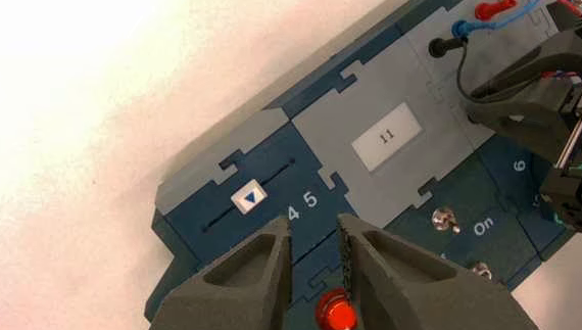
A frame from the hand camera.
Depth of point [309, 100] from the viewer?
~29.3 cm
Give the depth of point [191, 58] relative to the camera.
~35.5 cm
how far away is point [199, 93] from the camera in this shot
~35.9 cm
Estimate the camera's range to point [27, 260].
~33.7 cm
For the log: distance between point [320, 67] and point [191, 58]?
~10.6 cm
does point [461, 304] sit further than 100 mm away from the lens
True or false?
false
